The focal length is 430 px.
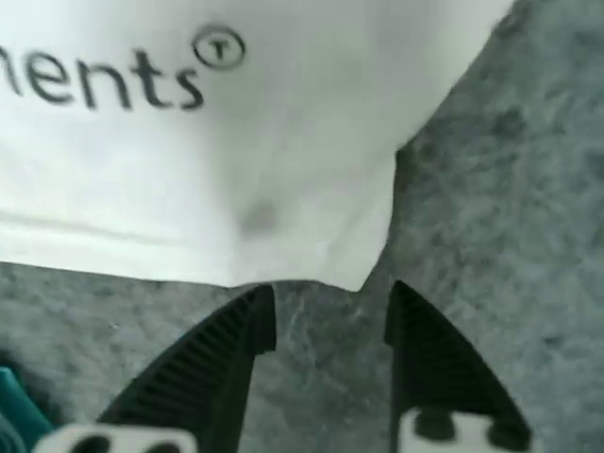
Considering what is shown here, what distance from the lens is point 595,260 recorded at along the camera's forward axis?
0.517 feet

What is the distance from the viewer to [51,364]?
0.583 feet

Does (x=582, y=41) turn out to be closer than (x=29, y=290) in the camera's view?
Yes

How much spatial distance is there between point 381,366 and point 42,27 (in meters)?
0.167

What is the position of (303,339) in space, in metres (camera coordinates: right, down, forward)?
(0.001, 0.046, 0.174)

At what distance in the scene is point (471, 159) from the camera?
0.138 meters

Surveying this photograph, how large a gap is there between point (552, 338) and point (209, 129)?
6.21 inches

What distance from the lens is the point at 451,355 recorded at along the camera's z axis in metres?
0.095

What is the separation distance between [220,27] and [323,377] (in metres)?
0.141

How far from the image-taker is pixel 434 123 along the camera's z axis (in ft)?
0.434

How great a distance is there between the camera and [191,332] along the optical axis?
0.349ft

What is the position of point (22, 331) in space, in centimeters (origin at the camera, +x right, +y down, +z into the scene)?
(-11.0, 4.1, 16.9)

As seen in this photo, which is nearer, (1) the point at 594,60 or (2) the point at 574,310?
(1) the point at 594,60

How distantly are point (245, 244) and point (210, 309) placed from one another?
33 millimetres

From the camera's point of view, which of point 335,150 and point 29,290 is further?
point 29,290

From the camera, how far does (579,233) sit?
0.499ft

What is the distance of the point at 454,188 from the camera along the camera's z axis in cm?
14.3

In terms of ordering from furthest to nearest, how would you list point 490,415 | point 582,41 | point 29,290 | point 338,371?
point 338,371, point 29,290, point 582,41, point 490,415

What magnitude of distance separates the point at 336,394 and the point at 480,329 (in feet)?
0.222

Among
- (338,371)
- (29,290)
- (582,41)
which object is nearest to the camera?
(582,41)

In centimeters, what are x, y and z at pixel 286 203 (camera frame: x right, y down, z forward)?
(-0.5, -0.8, 14.3)

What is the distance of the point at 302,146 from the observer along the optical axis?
133mm
